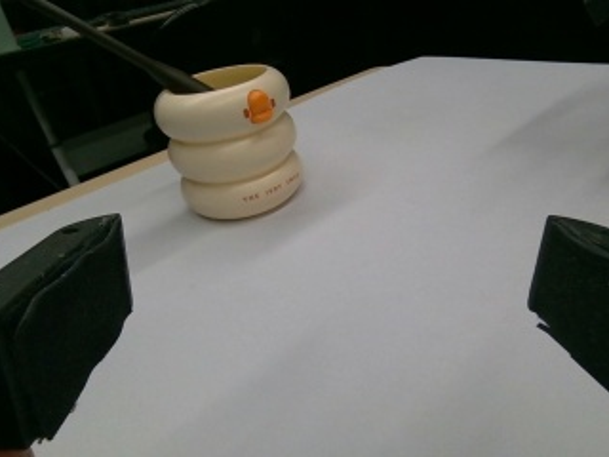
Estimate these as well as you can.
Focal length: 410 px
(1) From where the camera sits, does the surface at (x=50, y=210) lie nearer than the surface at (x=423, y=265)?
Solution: No.
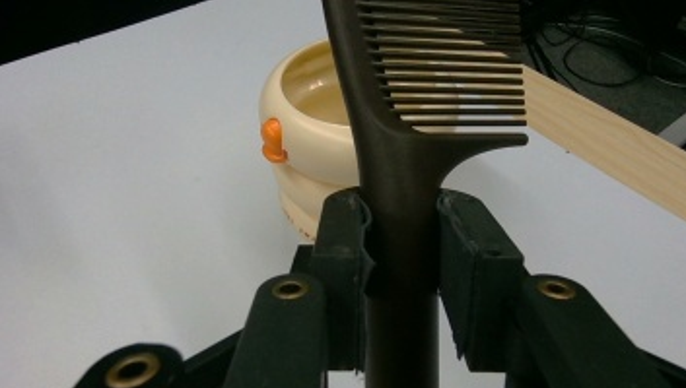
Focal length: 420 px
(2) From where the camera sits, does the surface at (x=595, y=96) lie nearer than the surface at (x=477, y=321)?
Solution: No.
